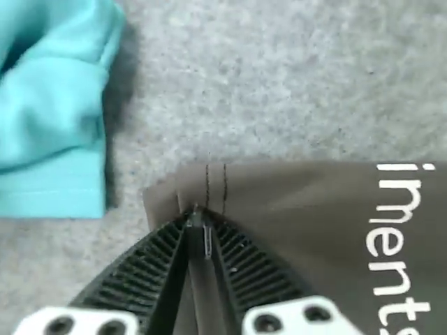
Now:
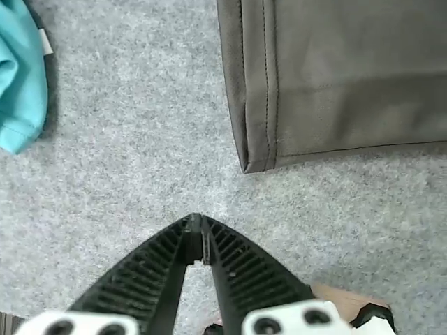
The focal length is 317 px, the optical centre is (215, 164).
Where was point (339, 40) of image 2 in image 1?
out of view
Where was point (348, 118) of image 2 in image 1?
out of view
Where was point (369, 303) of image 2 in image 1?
out of view
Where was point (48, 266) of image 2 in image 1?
out of view
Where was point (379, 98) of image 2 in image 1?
out of view
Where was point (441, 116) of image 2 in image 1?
out of view
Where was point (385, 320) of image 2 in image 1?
out of view
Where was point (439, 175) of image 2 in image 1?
out of view
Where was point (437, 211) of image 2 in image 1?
out of view
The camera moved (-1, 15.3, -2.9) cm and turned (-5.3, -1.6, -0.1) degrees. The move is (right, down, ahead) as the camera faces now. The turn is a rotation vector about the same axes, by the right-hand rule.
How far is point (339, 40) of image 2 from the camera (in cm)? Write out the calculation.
Same point in image 1: out of view, so can't triangulate
Depth by eye ~ 17.0 cm
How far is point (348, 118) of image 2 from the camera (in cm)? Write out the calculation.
Same point in image 1: out of view, so can't triangulate
Depth by eye ~ 18.0 cm
